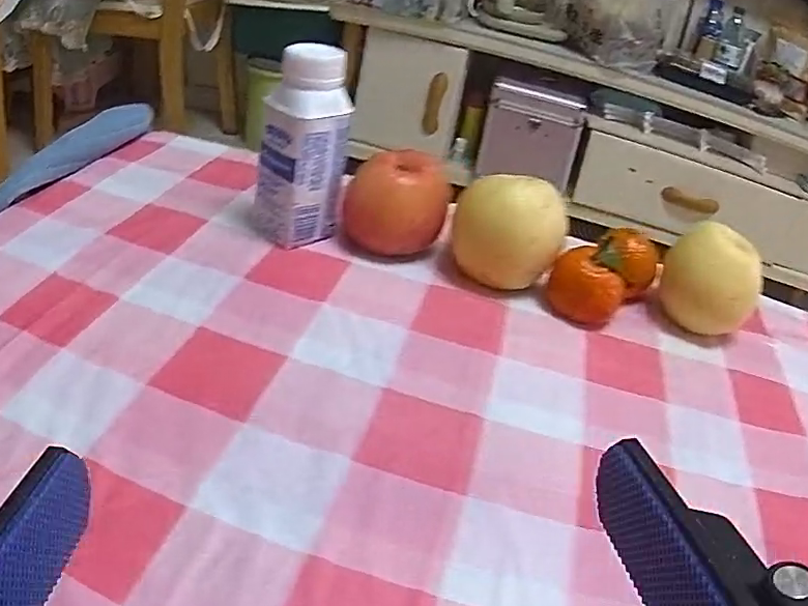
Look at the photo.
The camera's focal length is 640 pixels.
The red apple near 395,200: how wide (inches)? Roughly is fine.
around 3 in

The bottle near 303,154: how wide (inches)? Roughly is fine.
around 2 in

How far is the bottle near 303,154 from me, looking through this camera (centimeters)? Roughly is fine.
around 41 cm

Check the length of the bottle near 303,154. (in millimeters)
around 141 mm

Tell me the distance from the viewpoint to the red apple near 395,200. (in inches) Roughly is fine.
around 17 in

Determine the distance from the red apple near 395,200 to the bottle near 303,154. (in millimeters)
around 70 mm

